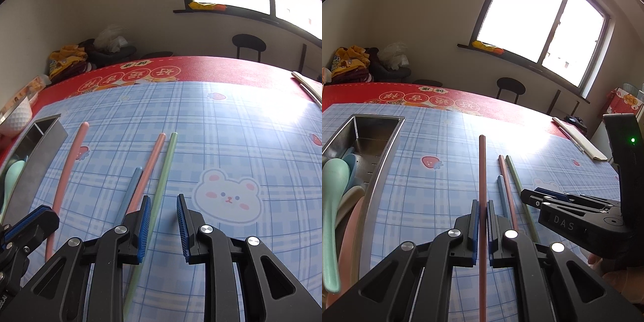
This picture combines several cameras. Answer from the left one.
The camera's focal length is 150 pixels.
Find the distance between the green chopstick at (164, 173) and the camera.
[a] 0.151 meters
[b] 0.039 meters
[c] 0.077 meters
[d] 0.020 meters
[a] 0.151 meters
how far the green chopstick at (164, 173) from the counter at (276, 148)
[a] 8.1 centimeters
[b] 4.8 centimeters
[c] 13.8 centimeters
[c] 13.8 centimeters
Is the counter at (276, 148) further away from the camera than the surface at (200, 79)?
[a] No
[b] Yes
[a] No
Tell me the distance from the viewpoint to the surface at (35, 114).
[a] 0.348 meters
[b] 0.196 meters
[a] 0.348 meters
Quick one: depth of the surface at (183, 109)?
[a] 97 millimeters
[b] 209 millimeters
[b] 209 millimeters
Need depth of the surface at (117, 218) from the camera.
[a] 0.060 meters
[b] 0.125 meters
[b] 0.125 meters
